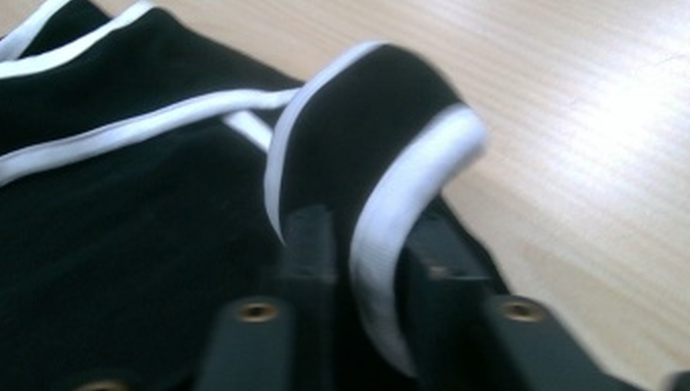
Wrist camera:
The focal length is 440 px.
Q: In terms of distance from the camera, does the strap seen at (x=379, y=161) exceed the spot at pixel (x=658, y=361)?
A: no
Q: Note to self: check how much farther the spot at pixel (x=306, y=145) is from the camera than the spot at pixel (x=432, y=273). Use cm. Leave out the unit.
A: 5
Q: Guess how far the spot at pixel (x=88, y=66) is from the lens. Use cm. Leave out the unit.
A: 19
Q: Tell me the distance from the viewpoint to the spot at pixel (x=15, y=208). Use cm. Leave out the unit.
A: 16
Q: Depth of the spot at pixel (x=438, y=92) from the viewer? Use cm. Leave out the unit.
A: 12
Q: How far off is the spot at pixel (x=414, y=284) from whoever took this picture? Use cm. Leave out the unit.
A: 8
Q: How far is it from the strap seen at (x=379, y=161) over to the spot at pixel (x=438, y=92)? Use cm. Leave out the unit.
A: 3
